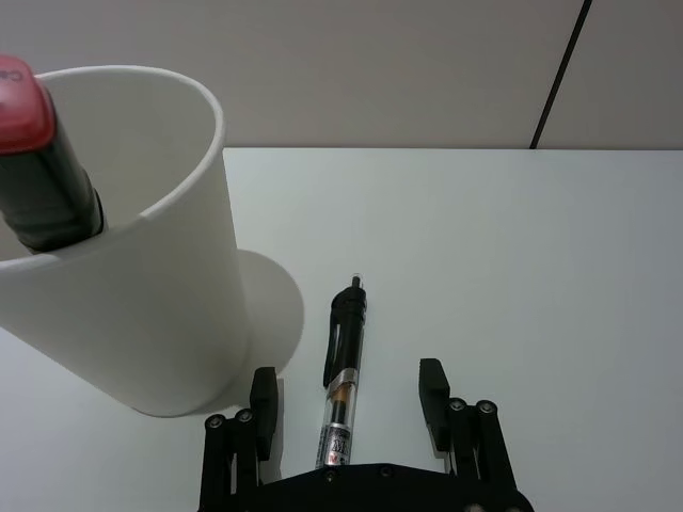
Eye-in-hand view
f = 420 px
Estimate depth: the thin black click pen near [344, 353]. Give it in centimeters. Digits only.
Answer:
17.6
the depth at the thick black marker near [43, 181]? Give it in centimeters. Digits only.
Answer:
6.3
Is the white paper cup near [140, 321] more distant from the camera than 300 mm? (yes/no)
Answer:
No.
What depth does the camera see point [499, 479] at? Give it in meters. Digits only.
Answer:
0.122
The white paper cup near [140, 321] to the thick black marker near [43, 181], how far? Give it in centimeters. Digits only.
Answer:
5.4
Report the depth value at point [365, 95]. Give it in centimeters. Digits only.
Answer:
27.3
